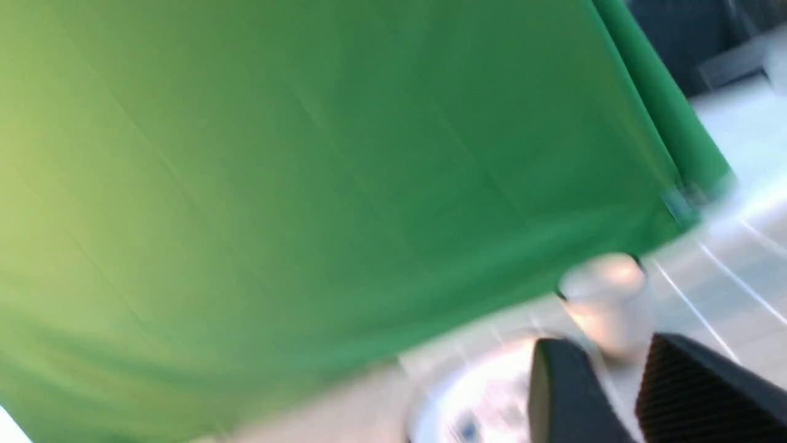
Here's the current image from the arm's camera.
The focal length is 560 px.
Query: Does the cup near 602,287 measure less than 3.3 centimeters from side to side? (yes/no)
Result: No
Query: What is the longest measurement of the cup near 602,287? [cm] Leave out the unit.
Result: 9.8
Query: Depth reading at the cup near 602,287? [cm] Leave out the unit.
Result: 50.0
